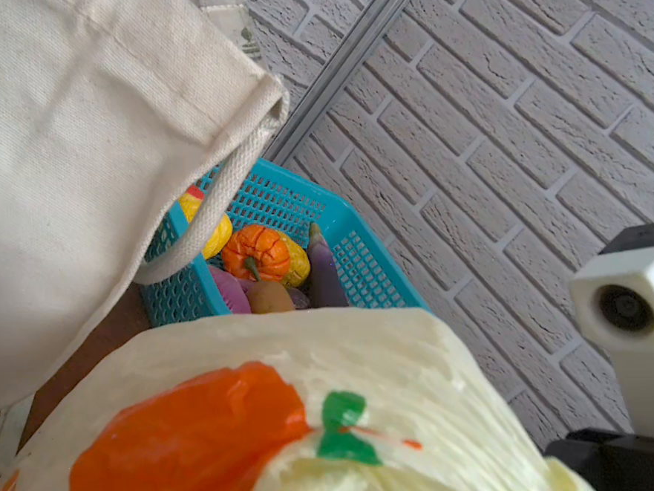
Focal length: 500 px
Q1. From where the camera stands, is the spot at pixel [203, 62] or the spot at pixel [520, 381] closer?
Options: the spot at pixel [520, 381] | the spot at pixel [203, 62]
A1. the spot at pixel [203, 62]

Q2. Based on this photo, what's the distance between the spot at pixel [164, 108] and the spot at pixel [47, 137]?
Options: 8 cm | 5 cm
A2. 5 cm

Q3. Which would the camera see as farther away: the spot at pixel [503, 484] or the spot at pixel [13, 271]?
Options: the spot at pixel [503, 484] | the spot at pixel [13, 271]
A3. the spot at pixel [13, 271]

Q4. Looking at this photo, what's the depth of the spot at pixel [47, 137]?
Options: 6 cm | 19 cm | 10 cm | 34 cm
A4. 19 cm

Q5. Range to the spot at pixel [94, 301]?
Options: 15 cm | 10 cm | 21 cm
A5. 21 cm

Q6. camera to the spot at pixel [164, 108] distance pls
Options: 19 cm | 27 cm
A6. 19 cm

